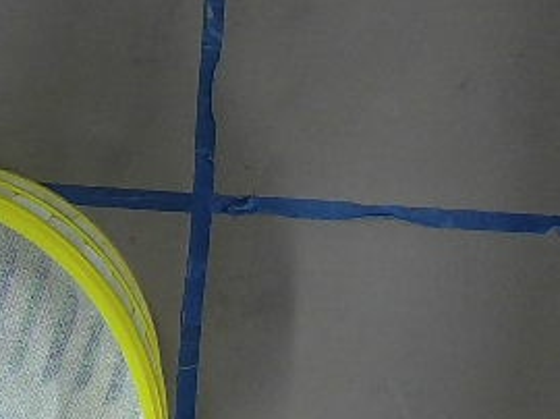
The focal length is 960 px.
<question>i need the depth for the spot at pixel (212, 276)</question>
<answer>486 mm from the camera.</answer>
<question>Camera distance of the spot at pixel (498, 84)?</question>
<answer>Maybe 497 mm.</answer>
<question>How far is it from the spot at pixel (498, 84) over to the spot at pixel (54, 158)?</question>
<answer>About 221 mm, straight-line.</answer>
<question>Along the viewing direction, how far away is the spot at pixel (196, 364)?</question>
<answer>Depth: 488 mm.</answer>
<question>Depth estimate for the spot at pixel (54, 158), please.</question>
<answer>Its depth is about 470 mm.</answer>
